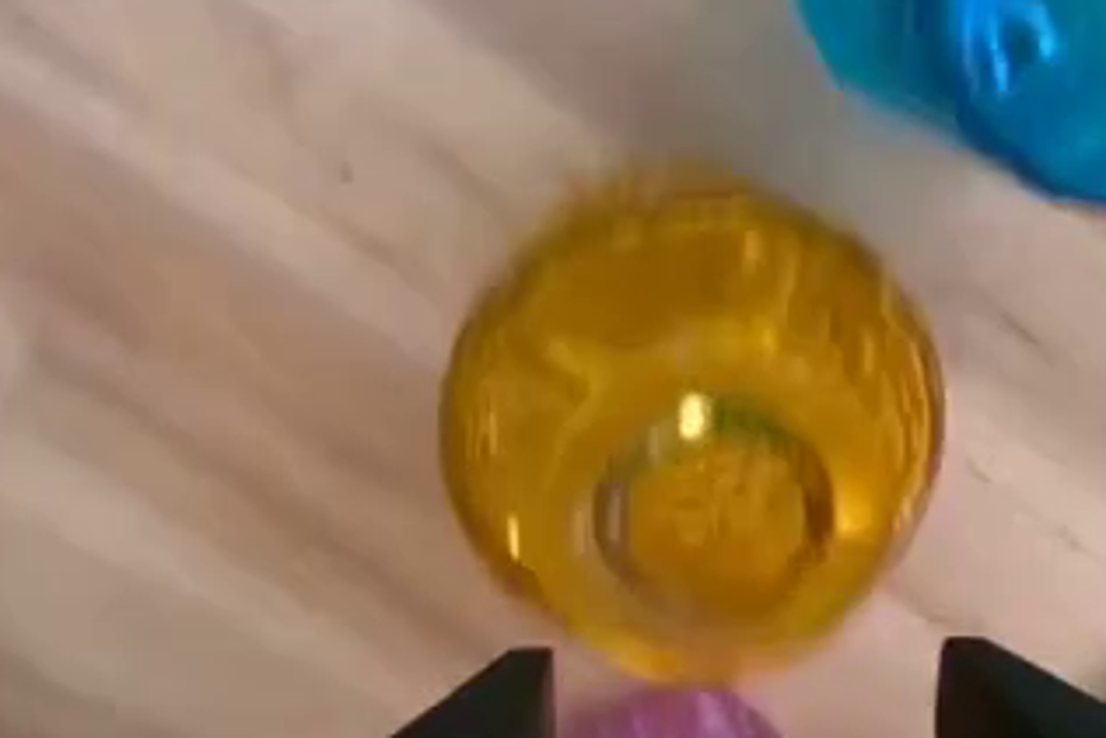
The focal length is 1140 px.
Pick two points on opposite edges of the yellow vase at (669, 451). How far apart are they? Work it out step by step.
Real size ~ 6.4 cm
Edges: (551, 606), (838, 231)
Size in the image = sqrt((838 - 551)**2 + (606 - 231)**2) = 472 px
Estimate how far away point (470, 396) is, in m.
0.15
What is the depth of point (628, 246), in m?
0.15
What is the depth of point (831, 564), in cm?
14.7
